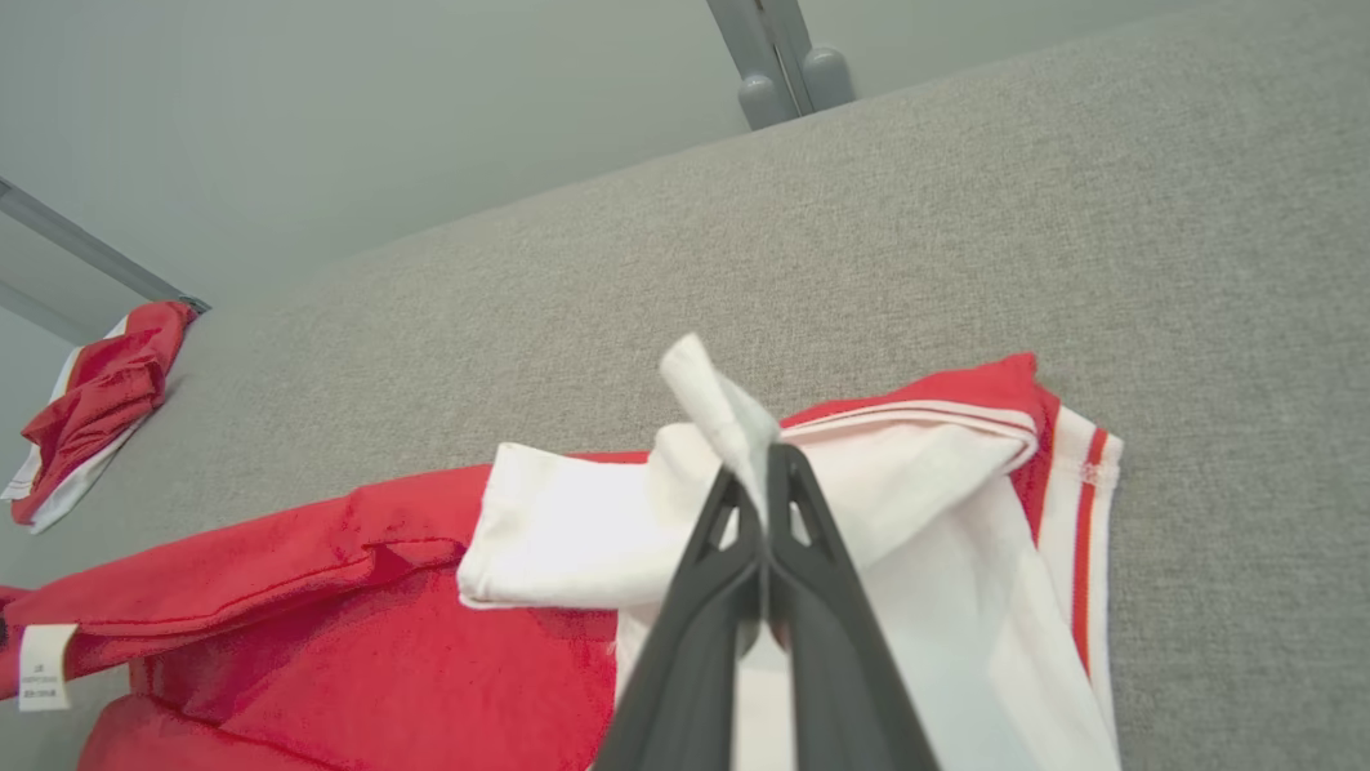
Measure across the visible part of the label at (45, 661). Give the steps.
True size ≈ 3.1 cm
Edge pixels: (42, 710), (49, 624)
Apparent size = √((49 − 42)² + (710 − 624)²) = 86 px
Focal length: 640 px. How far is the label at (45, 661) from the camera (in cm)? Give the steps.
Depth = focal length × true size ÷ apparent size = 640 × 3.1 ÷ 86 = 23.1 cm
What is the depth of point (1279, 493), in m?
0.159
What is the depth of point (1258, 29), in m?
0.248
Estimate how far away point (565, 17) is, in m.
0.571
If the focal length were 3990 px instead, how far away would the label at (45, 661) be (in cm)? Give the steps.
Depth = focal length × true size ÷ apparent size = 3990 × 3.1 ÷ 86 = 143.8 cm
